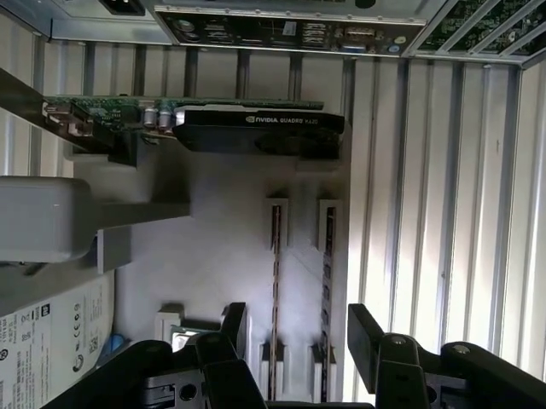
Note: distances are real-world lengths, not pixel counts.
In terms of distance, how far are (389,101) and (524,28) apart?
3.27 inches

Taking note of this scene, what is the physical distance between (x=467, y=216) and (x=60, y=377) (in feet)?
0.939

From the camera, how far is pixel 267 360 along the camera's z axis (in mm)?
230

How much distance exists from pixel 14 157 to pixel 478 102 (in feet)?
1.140

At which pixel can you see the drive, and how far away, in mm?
(52,340), 185 mm

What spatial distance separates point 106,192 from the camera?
248 millimetres

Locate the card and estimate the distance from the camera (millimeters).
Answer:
[256, 128], 170 millimeters

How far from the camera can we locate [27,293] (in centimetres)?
16.8

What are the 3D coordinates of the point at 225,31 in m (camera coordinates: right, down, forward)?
(-0.031, -0.114, 0.216)

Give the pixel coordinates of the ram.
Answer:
(275,273)

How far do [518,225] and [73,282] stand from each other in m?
0.305

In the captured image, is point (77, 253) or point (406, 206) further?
point (406, 206)

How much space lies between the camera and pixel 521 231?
0.245 m

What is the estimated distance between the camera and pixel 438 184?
24.4 centimetres

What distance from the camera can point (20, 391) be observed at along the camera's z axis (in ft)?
0.545

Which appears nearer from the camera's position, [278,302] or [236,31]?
[236,31]

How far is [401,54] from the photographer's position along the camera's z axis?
0.743 feet

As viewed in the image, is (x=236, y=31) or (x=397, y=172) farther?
(x=397, y=172)

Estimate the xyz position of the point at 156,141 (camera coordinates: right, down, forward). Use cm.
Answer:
(-8.1, -4.7, 23.4)

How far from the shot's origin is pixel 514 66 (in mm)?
239

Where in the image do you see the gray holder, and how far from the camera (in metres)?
(280, 216), 0.220 metres
